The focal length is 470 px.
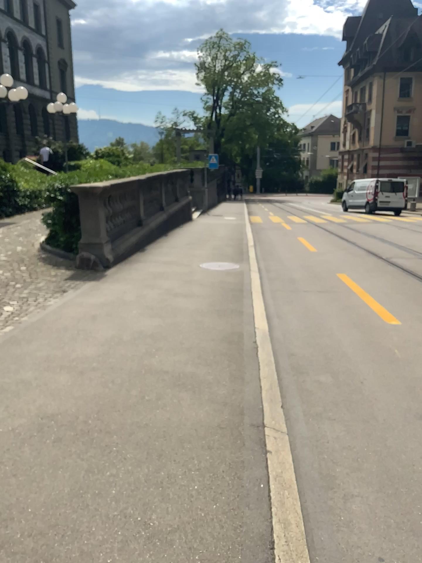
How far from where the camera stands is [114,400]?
306 centimetres

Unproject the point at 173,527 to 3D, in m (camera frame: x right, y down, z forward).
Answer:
(-0.15, 1.05, 1.95)

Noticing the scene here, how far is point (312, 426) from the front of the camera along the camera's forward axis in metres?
2.94

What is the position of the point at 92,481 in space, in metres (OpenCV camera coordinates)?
(-0.56, 0.98, 2.23)

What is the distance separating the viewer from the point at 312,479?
241 cm

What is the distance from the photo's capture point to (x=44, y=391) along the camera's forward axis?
3.18 metres

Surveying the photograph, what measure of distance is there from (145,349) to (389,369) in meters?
2.01

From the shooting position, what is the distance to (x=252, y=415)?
2936 millimetres

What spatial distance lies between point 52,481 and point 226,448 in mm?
895

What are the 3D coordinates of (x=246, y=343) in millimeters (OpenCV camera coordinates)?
(327, 613, 4242)

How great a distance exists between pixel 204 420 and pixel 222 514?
2.73 feet

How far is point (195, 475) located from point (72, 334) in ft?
8.00

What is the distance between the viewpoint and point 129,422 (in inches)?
110

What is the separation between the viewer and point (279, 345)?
14.0ft

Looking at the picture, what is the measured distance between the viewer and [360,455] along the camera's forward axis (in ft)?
8.65

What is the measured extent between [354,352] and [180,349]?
60.2 inches

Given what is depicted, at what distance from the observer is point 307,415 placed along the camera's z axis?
309 centimetres

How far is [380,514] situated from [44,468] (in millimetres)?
1627
